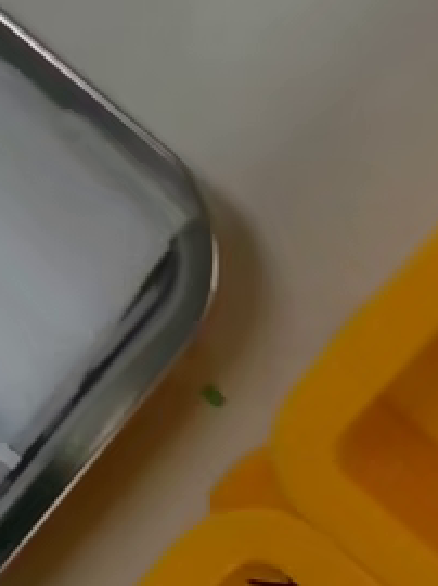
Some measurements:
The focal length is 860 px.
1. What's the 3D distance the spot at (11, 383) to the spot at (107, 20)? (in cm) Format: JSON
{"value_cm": 12.1}
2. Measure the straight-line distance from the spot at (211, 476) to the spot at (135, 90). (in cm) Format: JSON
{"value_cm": 12.8}
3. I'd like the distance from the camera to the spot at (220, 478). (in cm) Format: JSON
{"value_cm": 28.6}
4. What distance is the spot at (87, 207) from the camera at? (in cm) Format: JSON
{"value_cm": 27.0}
